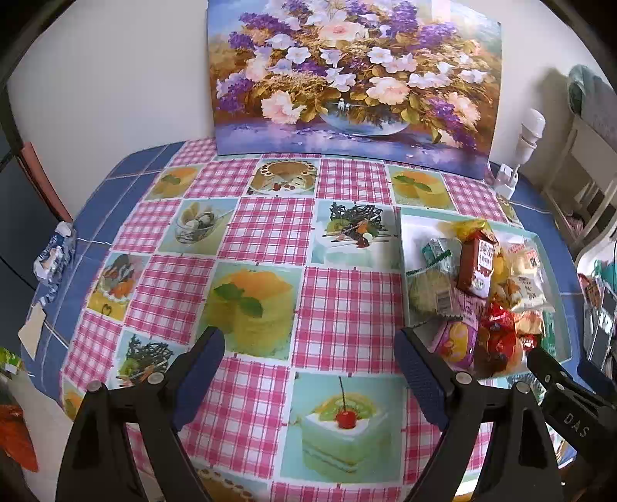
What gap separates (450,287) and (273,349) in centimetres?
20.0

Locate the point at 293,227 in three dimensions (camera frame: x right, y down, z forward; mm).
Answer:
(-20, -54, 334)

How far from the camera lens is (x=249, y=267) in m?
0.299

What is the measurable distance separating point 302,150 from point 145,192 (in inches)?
14.15

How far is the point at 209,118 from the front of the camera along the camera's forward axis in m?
0.496

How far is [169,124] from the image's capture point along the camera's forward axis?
0.503m

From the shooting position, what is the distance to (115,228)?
14.45 inches

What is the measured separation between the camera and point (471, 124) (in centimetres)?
32.5

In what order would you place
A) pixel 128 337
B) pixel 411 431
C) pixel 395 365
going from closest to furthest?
pixel 411 431 → pixel 395 365 → pixel 128 337

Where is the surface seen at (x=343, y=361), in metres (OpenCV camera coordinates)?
(0.037, 0.100, 0.231)

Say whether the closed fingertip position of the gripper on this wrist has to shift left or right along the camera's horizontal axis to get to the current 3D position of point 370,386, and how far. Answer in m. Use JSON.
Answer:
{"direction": "right", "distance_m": 0.064}

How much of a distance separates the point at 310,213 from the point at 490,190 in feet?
1.317

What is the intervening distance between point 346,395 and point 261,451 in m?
0.104

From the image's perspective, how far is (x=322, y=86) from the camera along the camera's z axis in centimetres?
34.4

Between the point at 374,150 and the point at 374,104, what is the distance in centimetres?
9.4

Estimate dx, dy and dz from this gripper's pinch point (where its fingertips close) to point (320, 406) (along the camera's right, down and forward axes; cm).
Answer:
(1.3, 10.4, 7.4)

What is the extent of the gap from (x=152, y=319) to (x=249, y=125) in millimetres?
399

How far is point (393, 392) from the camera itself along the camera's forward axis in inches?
8.12

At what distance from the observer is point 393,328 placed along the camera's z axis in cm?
24.7

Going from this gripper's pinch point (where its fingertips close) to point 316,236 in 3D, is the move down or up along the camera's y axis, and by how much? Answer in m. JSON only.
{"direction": "up", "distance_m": 0.074}

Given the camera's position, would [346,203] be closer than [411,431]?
No

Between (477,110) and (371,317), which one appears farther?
(477,110)

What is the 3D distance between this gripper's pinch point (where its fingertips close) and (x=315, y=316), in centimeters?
13.1

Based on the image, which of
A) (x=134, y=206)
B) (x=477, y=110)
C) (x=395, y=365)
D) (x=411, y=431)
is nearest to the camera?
(x=411, y=431)

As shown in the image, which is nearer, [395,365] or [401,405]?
[401,405]

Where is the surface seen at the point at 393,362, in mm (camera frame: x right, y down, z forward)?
(91, 103, 225)

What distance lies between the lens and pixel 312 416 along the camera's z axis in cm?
19.8
